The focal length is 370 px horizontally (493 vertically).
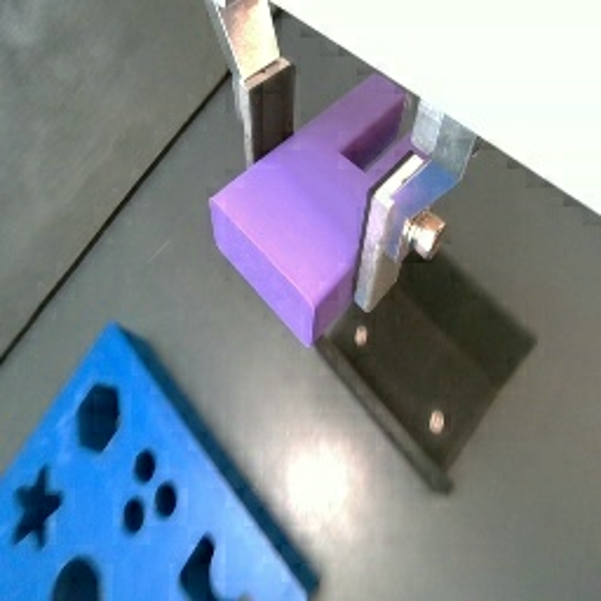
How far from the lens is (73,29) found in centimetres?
35.4

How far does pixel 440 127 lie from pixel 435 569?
0.814 feet

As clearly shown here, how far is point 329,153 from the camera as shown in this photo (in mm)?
156

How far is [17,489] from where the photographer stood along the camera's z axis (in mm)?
294

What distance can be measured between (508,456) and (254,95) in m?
0.26

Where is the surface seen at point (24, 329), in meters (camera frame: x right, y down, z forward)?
(-0.292, 0.022, 0.395)

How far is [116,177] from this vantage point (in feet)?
1.29

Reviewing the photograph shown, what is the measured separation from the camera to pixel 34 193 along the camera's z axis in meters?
0.37

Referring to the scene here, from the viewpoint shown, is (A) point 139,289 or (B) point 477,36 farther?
(A) point 139,289

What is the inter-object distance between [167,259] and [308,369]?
173mm

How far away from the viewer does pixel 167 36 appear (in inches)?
15.13

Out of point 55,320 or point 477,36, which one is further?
point 55,320

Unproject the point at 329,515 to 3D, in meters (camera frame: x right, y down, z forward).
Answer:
(0.028, 0.123, 0.284)

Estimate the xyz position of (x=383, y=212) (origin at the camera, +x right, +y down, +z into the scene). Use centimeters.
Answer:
(2.7, -2.0, 10.9)

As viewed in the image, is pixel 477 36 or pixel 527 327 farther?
pixel 527 327

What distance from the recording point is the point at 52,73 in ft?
1.16

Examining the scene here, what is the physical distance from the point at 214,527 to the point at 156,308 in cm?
18.0

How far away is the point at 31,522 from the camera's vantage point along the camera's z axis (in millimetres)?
294

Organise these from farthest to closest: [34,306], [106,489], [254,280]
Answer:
1. [34,306]
2. [106,489]
3. [254,280]

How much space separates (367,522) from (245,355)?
14.4 centimetres

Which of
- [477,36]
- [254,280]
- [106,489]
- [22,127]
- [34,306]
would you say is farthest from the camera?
[34,306]

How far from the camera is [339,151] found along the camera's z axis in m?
0.16

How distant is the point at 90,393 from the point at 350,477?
0.22 m
